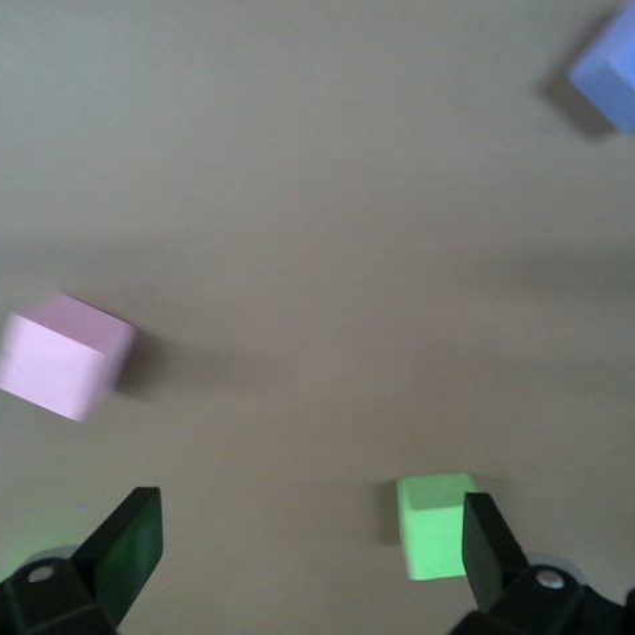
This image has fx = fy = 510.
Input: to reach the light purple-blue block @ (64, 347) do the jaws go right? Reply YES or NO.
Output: NO
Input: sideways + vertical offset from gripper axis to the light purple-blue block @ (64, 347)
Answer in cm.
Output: Move 18.5 centimeters left and 2.9 centimeters up.
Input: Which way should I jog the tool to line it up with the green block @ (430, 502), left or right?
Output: That's right.
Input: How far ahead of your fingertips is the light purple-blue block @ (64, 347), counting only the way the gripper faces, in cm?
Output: About 19.2 centimeters.
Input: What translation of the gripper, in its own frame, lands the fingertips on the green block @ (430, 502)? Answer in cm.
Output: Move 7.8 centimeters right, 10.2 centimeters down and 23.7 centimeters forward.
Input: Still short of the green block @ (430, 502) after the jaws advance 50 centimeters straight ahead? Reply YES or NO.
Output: NO
